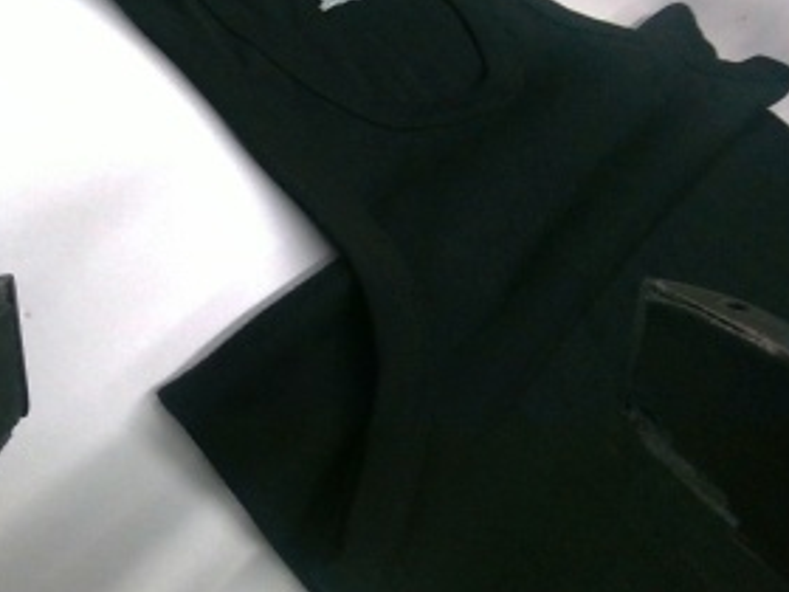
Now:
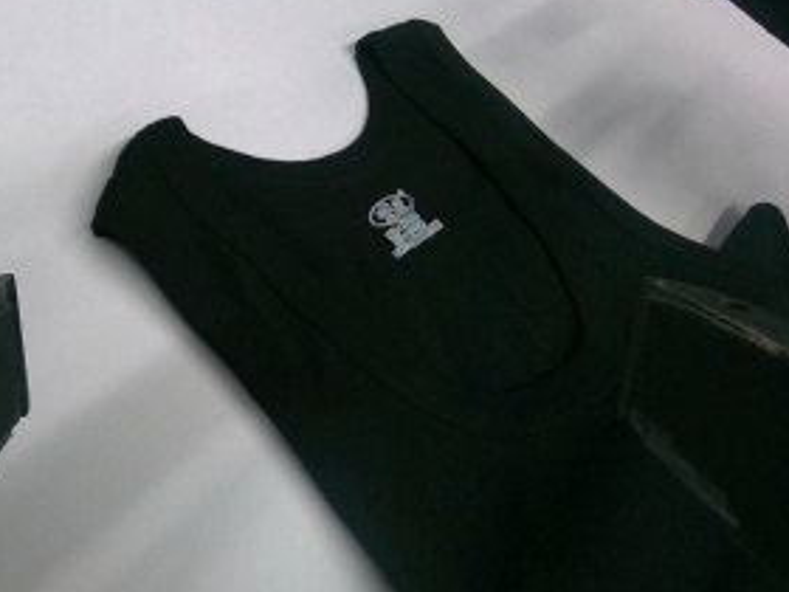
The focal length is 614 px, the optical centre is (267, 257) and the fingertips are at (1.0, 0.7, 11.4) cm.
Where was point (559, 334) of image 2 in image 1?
[466, 75]
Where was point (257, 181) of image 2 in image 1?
out of view
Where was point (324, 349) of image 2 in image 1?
[254, 57]
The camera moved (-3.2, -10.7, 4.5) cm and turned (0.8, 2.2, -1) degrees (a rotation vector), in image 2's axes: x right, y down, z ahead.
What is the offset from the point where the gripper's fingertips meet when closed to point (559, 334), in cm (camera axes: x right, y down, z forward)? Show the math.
Match in image 1: (466, 75)
Lens distortion: small
Corrected for the turn = (466, 75) rotated by (-0.8, -2.2, 1) degrees = (443, 90)
Shift in y = 90 - 334 = -244 px
Pixels from centre = 90 - 257 = -167 px
Depth = (focal length · move down - pixels from centre · move ahead) / shift = (614 · (-10.7) - (-167) · 4.5) / (-244) = (-6569.8 - (-751.5)) / (-244) = -5818.3 / (-244) = 23.8 cm
Right of the camera = (x - centre x) · depth / focal length = (559 - 267) · 23.8 / 614 = 11.3 cm
Down from the camera = (y - centre y) · depth / focal length = (334 - 257) · 23.8 / 614 = 3.0 cm
Offset = (right, down, depth) - fingertips = (11.3, 3.0, 23.8) - (1.0, 0.7, 11.4) = (10.3, 2.3, 12.4) cm
Between the fingers? no
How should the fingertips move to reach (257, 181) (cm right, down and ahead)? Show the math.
Match in image 1: out of view, so can't triangulate
Depth ≈ 22.8 cm
Right of the camera = (x - centre x) · depth / focal length = (257 - 267) · 22.8 / 614 = -0.4 cm
Down from the camera = (y - centre y) · depth / focal length = (181 - 257) · 22.8 / 614 = -2.8 cm
Offset = (right, down, depth) - fingertips = (-0.4, -2.8, 22.8) - (1.0, 0.7, 11.4) = (-1.4, -3.5, 11.4) cm
Between the fingers? no
